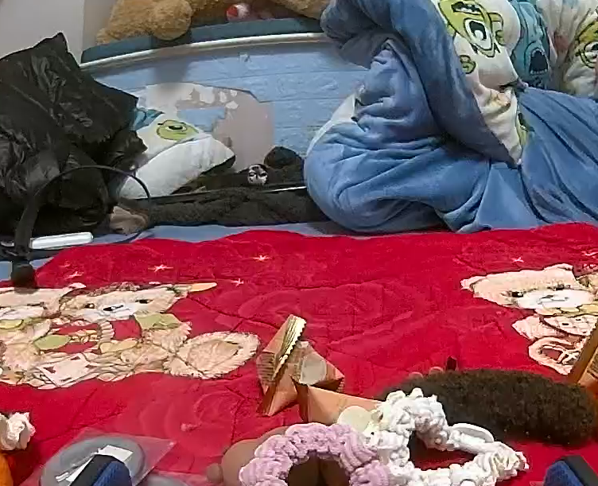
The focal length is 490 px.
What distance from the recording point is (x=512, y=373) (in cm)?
22.3

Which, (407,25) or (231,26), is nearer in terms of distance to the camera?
(407,25)

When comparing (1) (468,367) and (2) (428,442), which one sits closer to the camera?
(2) (428,442)

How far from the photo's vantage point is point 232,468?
0.632ft

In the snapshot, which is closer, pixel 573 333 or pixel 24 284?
pixel 573 333

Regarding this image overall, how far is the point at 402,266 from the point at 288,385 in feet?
1.105

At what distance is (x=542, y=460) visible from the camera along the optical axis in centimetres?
19.6

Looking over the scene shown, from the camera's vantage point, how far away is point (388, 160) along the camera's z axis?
858 millimetres

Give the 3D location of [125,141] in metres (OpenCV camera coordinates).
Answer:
(-0.443, -0.267, 1.181)

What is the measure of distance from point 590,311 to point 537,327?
0.254 ft

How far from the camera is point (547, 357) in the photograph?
30.7 cm

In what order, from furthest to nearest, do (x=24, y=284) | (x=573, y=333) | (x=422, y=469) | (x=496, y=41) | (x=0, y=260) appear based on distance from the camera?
1. (x=496, y=41)
2. (x=0, y=260)
3. (x=24, y=284)
4. (x=573, y=333)
5. (x=422, y=469)

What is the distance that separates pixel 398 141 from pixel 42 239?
2.301ft

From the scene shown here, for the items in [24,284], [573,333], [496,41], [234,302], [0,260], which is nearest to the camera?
[573,333]

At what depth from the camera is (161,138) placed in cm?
123.8

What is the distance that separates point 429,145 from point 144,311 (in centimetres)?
62.2

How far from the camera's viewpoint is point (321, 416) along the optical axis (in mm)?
194

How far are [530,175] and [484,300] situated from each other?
0.478m

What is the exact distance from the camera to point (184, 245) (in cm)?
71.1

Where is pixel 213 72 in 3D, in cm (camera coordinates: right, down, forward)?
(-25.1, -49.9, 135.3)

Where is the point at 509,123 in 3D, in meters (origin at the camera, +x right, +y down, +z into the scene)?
(0.385, -0.233, 0.837)

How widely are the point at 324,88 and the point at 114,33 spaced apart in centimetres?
71.2

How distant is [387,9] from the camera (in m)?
0.828
